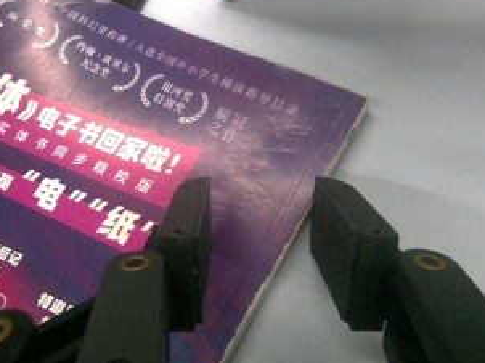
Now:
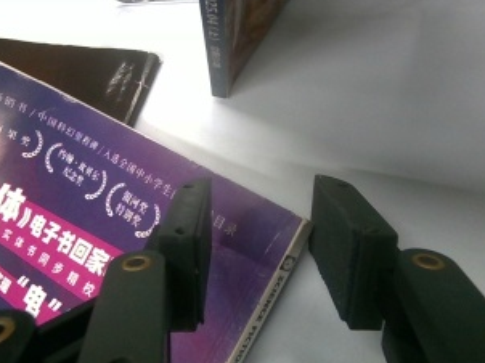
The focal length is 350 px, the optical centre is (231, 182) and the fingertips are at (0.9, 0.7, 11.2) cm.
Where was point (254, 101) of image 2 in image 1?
[259, 3]
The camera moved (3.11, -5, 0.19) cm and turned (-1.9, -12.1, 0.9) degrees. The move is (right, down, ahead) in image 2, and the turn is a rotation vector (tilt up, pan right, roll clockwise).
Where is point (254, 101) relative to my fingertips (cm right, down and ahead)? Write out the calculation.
In image 1: (259, 3)
Lens distortion: small
Without the rotation = (259, 3) rotated by (1.9, 12.1, -0.9) degrees = (334, -21)
Disparity in y = -21 - 101 = -122 px
Pixels from centre = -21 - 182 = -203 px
Depth = (focal length * move down - pixels from centre * move ahead) / disparity = (350 * (-5) - (-203) * 0.19) / (-122) = (-1750 - (-38.57)) / (-122) = -1711.43 / (-122) = 14.0 cm
Right of the camera = (x - centre x) * depth / focal length = (254 - 231) * 14.0 / 350 = 0.9 cm
Down from the camera = (y - centre y) * depth / focal length = (101 - 182) * 14.0 / 350 = -3.2 cm
Offset = (right, down, depth) - fingertips = (0.9, -3.2, 14.0) - (0.9, 0.7, 11.2) = (0.0, -3.9, 2.8) cm
Between the fingers? no
